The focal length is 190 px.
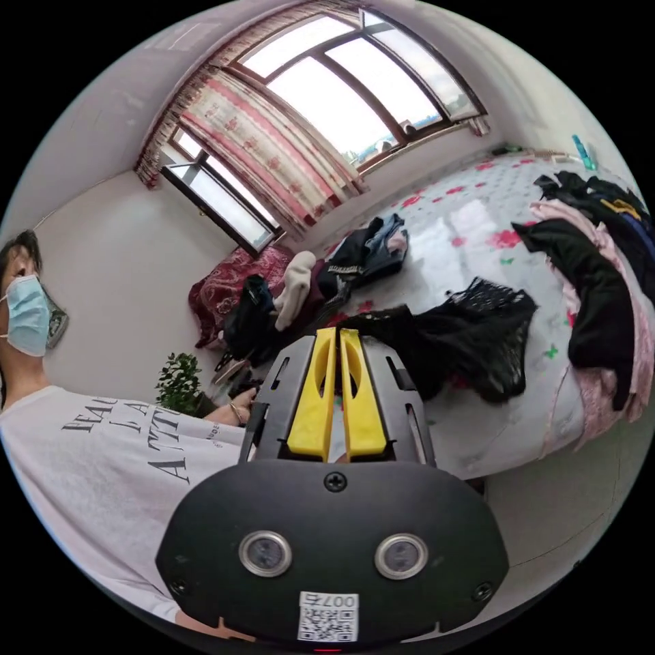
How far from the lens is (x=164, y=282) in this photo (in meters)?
1.387

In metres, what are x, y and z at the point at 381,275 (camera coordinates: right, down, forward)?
(0.238, -0.268, 0.832)

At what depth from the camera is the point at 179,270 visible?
60.01 inches

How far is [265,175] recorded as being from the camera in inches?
56.75

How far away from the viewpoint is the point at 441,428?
33.1 centimetres

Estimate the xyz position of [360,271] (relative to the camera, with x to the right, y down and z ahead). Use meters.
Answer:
(0.124, -0.248, 0.721)

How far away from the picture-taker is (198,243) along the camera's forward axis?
1.747 metres

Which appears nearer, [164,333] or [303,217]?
[164,333]

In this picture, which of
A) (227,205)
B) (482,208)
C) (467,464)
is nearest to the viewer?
(467,464)

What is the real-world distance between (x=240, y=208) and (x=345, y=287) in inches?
74.89

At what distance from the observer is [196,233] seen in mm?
1745

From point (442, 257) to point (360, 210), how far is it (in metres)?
1.358

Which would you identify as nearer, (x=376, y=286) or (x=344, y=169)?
(x=376, y=286)

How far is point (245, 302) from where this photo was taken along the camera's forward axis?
2.844 ft

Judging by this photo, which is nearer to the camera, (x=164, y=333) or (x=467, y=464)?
(x=467, y=464)

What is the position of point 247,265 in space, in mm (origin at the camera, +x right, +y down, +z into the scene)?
(-777, -660, 1678)

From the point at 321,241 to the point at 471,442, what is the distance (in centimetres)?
206.6

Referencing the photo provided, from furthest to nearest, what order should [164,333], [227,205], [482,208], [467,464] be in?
[227,205]
[164,333]
[482,208]
[467,464]

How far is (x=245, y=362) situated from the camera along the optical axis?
1.236 m

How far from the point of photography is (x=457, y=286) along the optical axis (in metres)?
0.538

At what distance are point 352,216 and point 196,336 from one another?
6.198 feet

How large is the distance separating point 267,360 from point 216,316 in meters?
0.727

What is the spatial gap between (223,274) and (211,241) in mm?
846
